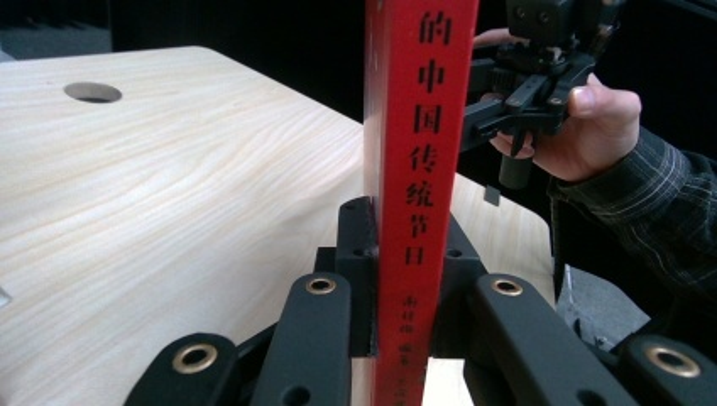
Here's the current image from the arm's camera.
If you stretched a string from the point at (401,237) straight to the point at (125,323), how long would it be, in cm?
Around 20.8 centimetres.
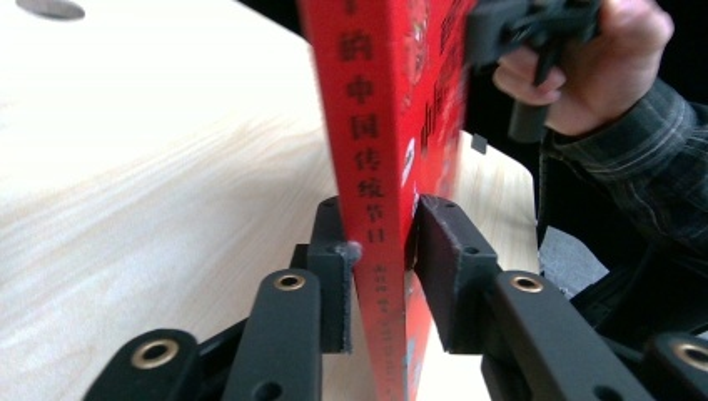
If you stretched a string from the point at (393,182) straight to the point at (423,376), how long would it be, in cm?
Around 17.7 centimetres.
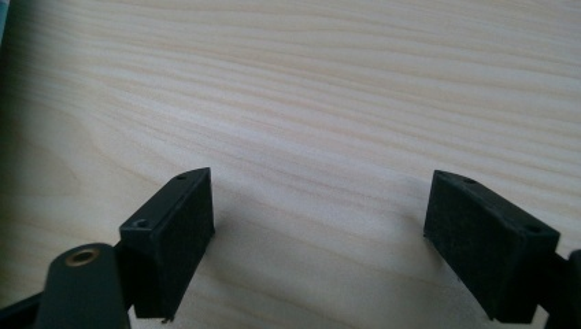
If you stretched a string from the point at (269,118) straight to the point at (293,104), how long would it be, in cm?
Around 1.3 centimetres.
